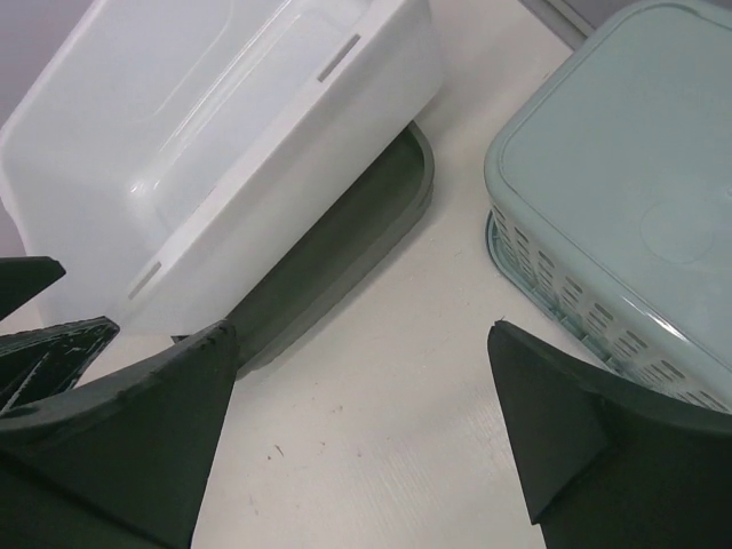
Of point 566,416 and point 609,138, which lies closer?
point 566,416

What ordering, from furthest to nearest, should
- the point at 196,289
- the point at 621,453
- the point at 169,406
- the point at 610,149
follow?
the point at 196,289, the point at 610,149, the point at 169,406, the point at 621,453

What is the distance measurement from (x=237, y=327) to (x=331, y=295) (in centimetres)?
15.9

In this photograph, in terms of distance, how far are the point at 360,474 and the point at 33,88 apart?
0.519 m

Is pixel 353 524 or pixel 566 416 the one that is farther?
pixel 353 524

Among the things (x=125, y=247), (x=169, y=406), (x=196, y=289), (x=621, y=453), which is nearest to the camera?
(x=621, y=453)

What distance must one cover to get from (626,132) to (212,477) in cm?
53.4

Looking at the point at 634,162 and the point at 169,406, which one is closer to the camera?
the point at 169,406

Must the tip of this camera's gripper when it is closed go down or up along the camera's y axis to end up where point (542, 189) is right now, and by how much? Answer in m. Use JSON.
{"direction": "up", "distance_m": 0.069}

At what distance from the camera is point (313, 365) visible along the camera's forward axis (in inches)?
19.39

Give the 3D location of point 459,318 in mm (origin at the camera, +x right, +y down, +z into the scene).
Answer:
(89, 40, 435)

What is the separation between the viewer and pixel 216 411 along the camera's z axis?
128 millimetres

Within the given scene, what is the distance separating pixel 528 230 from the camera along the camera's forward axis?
262mm

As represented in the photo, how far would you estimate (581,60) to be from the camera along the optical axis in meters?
0.261

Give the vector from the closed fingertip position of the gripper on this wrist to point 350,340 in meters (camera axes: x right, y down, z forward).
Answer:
(-0.017, 0.050, 0.331)

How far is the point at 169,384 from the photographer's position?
9.7 cm

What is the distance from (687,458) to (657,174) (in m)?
0.220

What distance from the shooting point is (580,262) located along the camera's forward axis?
9.51 inches

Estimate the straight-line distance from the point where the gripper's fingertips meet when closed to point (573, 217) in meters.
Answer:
0.159

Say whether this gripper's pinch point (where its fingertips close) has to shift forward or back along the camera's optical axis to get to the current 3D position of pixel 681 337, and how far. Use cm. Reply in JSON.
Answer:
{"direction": "forward", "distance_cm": 6.6}

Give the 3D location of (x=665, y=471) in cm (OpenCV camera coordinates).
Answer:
(4.3, 2.8, 6.3)

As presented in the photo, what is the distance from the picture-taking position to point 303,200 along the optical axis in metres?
0.389

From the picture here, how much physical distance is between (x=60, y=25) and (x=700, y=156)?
63.1cm

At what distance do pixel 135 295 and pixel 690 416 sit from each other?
1.110ft

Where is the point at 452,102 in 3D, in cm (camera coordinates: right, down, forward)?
(9.2, -19.1, 48.1)

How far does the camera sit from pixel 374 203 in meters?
0.495

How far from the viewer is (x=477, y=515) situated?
0.394 meters
